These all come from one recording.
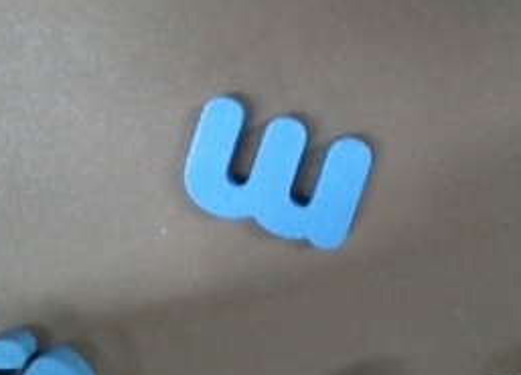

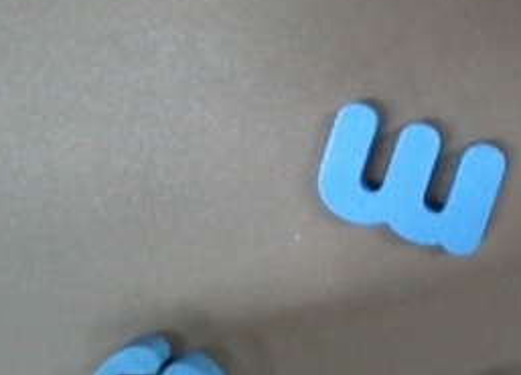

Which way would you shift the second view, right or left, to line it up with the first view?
Left.
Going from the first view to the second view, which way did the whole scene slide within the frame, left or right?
Right.
